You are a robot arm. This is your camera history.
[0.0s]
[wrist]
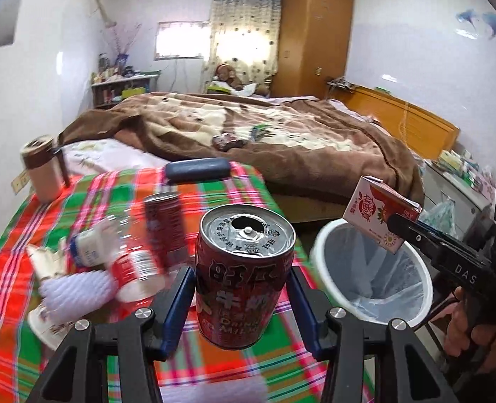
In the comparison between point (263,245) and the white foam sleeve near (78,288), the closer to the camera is point (263,245).
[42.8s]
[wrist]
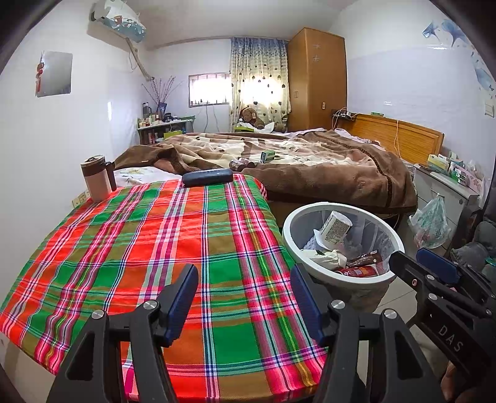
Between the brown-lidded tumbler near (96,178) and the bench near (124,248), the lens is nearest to the bench.
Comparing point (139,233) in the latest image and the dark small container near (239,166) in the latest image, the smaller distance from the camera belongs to point (139,233) in the latest image.
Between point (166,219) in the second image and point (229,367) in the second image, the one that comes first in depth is point (229,367) in the second image.
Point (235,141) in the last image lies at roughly 139.3 centimetres from the camera.
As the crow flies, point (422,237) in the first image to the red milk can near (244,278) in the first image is 15.5 centimetres.
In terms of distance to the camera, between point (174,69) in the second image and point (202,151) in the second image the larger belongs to point (174,69) in the second image.
